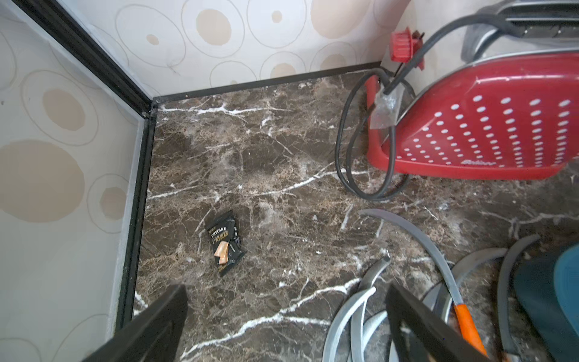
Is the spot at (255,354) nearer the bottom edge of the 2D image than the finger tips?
Yes.
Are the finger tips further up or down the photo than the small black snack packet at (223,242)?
In the photo, the finger tips appear further down.
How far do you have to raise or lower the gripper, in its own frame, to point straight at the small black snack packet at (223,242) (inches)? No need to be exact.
Move the gripper 5 in down.
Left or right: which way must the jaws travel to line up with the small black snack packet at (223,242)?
Confirmed: left.
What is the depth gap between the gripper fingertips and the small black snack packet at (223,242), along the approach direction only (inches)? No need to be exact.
7 in along the approach axis.
